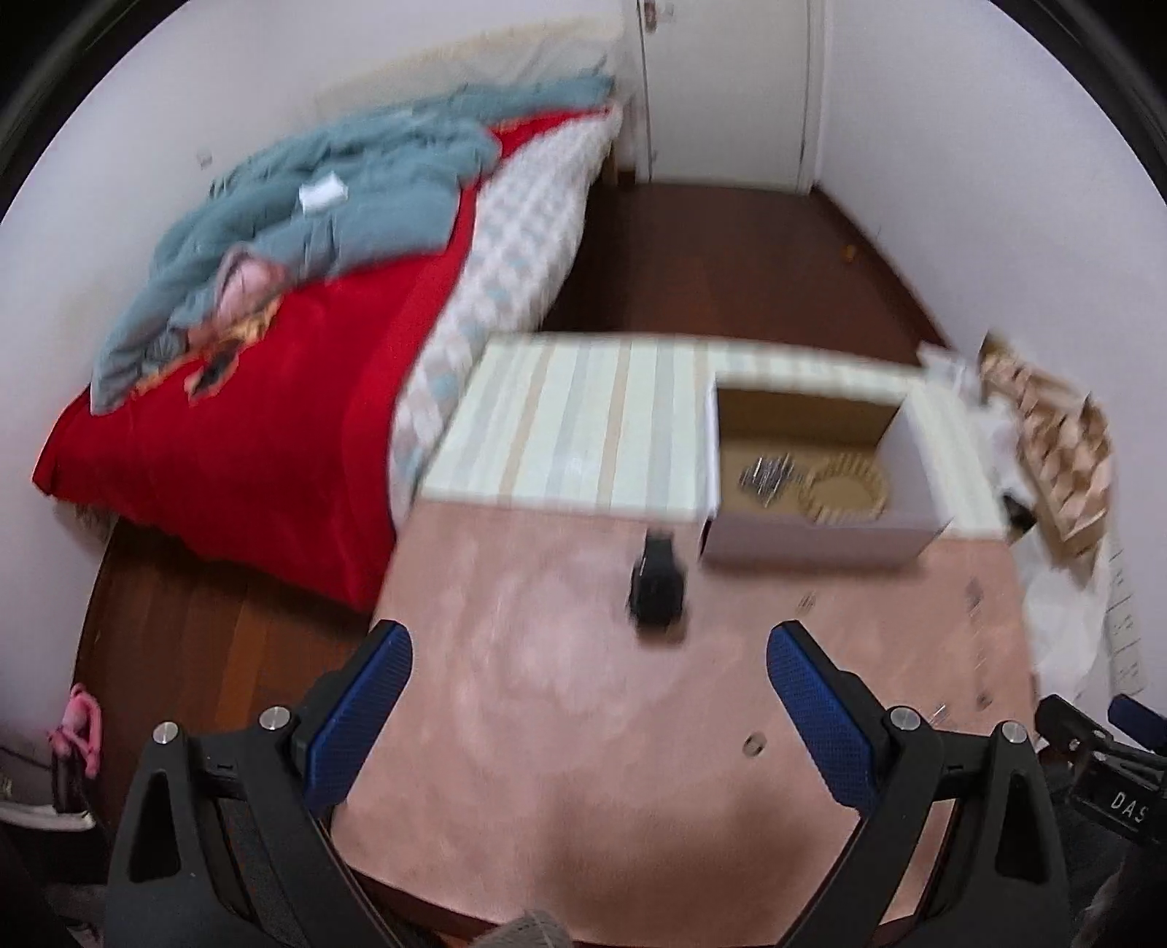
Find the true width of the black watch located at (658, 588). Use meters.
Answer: Something like 0.035 m.
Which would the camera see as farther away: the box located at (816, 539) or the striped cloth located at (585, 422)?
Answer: The striped cloth, it's more distant.
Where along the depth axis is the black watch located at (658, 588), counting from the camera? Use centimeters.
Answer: Maybe 26.6 cm.
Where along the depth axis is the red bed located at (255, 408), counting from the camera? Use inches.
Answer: It's roughly 15.9 in from the lens.
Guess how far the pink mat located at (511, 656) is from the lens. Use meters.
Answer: 0.296 m.
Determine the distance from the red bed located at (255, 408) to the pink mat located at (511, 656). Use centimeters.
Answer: Approximately 40.4 cm.
